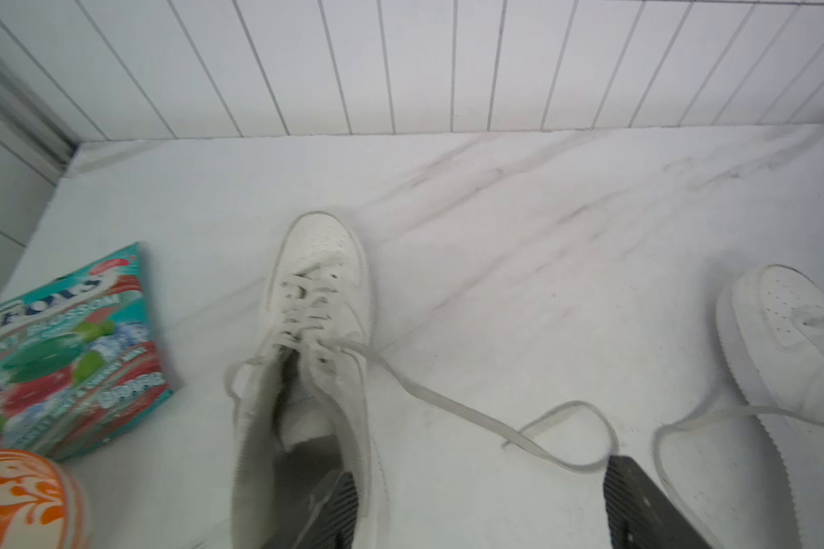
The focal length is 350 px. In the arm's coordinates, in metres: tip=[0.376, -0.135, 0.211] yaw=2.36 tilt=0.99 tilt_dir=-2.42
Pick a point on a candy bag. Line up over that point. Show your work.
Candy bag: at (60, 372)
Spot straight below the gripper: (435, 489)
Error right in the picture: about -0.275 m
Error up in the picture: about 0.071 m
Picture right, in the arm's axes = (cos(yaw), sin(yaw)) = (cos(2.36), sin(2.36)) = (-0.710, 0.704)
Picture up, in the arm's axes = (-sin(yaw), cos(yaw)) = (-0.704, -0.710)
Move = error right * picture right + error up * picture up = -0.275 * (-0.710, 0.704) + 0.071 * (-0.704, -0.710) = (0.145, -0.244) m
Goal = tip + move = (0.376, -0.135) + (0.145, -0.244) = (0.521, -0.379) m
Length of the move = sqrt(0.145^2 + (-0.244)^2) = 0.284 m
Lined up already (within 0.02 m)? 0.284 >= 0.02, so no
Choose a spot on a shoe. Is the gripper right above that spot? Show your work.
Shoe: at (808, 364)
Spot straight below the gripper: (435, 489)
Error right in the picture: about 0.275 m
Error up in the picture: about 0.075 m
Picture right, in the arm's axes = (cos(yaw), sin(yaw)) = (cos(2.36), sin(2.36)) = (-0.710, 0.704)
Picture up, in the arm's axes = (-sin(yaw), cos(yaw)) = (-0.704, -0.710)
Move = error right * picture right + error up * picture up = 0.275 * (-0.710, 0.704) + 0.075 * (-0.704, -0.710) = (-0.248, 0.140) m
Goal = tip + move = (0.376, -0.135) + (-0.248, 0.140) = (0.128, 0.005) m
Length of the move = sqrt((-0.248)^2 + 0.140^2) = 0.285 m
Lined up (within 0.02 m)? 0.285 >= 0.02, so no
